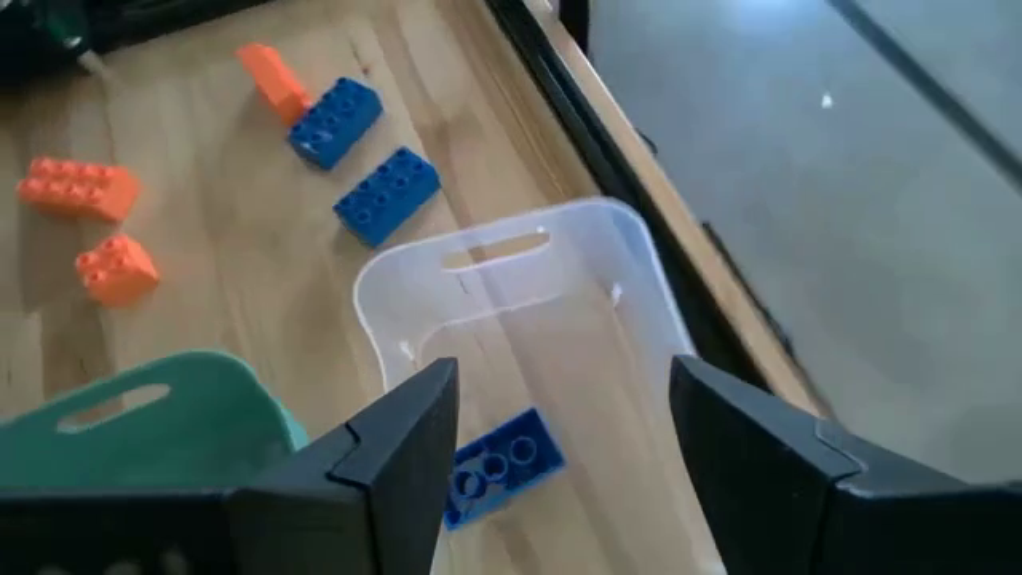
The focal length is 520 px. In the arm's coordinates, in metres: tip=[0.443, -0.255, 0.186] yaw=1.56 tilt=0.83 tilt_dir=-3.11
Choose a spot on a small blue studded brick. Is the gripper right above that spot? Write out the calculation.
Small blue studded brick: pixel (336, 122)
Spot straight below the gripper: (554, 483)
Error right in the image ≈ -0.143 m
Error up in the image ≈ 0.229 m
Image right, in the arm's axes = (cos(yaw), sin(yaw)) = (cos(1.56), sin(1.56)) = (0.011, 1.000)
Image up, in the arm's axes = (-sin(yaw), cos(yaw)) = (-1.000, 0.011)
Move = error right * image right + error up * image up = -0.143 * (0.011, 1.000) + 0.229 * (-1.000, 0.011) = (-0.231, -0.140) m
New position = tip + move = (0.443, -0.255) + (-0.231, -0.140) = (0.212, -0.395) m
Distance to move = sqrt((-0.231)^2 + (-0.140)^2) = 0.270 m
Lined up (within 0.02 m)? 0.270 >= 0.02, so no
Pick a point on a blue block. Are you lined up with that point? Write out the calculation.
Blue block: pixel (508, 460)
Spot straight below the gripper: (554, 483)
Error right in the image ≈ -0.022 m
Error up in the image ≈ 0.008 m
Image right, in the arm's axes = (cos(yaw), sin(yaw)) = (cos(1.56), sin(1.56)) = (0.011, 1.000)
Image up, in the arm's axes = (-sin(yaw), cos(yaw)) = (-1.000, 0.011)
Move = error right * image right + error up * image up = -0.022 * (0.011, 1.000) + 0.008 * (-1.000, 0.011) = (-0.008, -0.022) m
New position = tip + move = (0.443, -0.255) + (-0.008, -0.022) = (0.435, -0.277) m
Distance to move = sqrt((-0.008)^2 + (-0.022)^2) = 0.023 m
Lined up (within 0.02 m)? 0.023 >= 0.02, so no
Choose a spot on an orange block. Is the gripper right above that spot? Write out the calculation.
Orange block: pixel (118, 273)
Spot straight below the gripper: (554, 483)
Error right in the image ≈ -0.264 m
Error up in the image ≈ 0.118 m
Image right, in the arm's axes = (cos(yaw), sin(yaw)) = (cos(1.56), sin(1.56)) = (0.011, 1.000)
Image up, in the arm's axes = (-sin(yaw), cos(yaw)) = (-1.000, 0.011)
Move = error right * image right + error up * image up = -0.264 * (0.011, 1.000) + 0.118 * (-1.000, 0.011) = (-0.121, -0.263) m
New position = tip + move = (0.443, -0.255) + (-0.121, -0.263) = (0.322, -0.518) m
Distance to move = sqrt((-0.121)^2 + (-0.263)^2) = 0.289 m
Lined up (within 0.02 m)? 0.289 >= 0.02, so no
